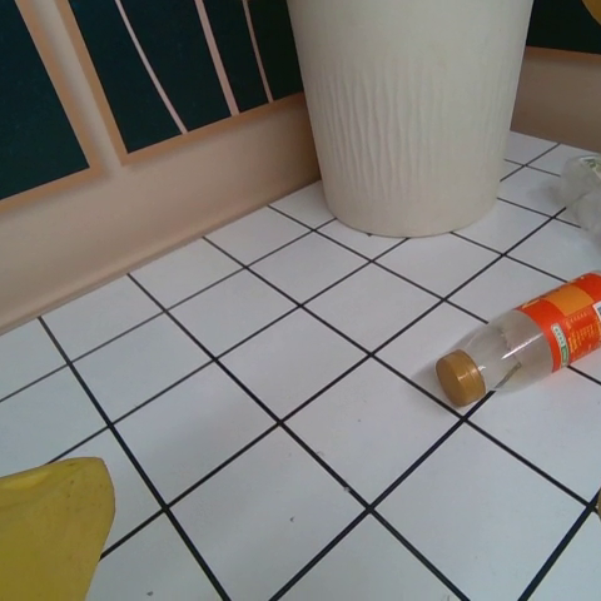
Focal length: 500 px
(1) Which answer, left or right, is the true side of the gripper where the yellow cap near (457, 369) sits in the camera view?
Solution: Right
(2) When the yellow cap near (457, 369) and the bottle near (560, 326) are slid together sideways, which edge of the yellow cap near (457, 369) makes contact, left or right?
Solution: Right
(3) For someone standing in front of the camera and facing it, is the bottle near (560, 326) to their left or right?
Solution: Left
